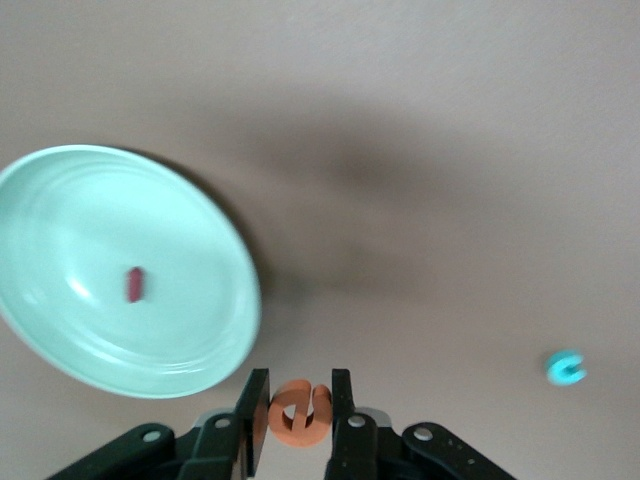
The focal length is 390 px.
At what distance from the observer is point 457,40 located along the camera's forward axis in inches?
8.15

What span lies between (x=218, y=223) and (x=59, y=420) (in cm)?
29.1

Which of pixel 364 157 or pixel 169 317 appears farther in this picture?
pixel 169 317

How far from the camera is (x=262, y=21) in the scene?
21.3 cm

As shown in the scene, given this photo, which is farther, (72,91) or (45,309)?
(45,309)

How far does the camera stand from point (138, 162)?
0.768ft

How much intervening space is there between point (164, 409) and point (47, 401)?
0.115 m

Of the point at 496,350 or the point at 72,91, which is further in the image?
the point at 496,350

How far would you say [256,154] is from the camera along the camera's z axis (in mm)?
244

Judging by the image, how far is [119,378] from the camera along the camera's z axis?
0.307 metres

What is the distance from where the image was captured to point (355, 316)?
0.285m

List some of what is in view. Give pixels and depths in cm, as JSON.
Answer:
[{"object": "green plate", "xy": [60, 210], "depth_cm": 26.7}]

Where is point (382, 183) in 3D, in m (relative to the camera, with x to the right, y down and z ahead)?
(0.037, -0.038, 0.243)

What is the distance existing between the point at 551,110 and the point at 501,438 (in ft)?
0.852

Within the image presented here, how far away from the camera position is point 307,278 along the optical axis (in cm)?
27.6

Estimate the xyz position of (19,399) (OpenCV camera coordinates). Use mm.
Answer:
(-286, 146, 362)

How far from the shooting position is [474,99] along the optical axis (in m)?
0.218

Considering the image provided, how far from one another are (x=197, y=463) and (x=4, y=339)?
346mm
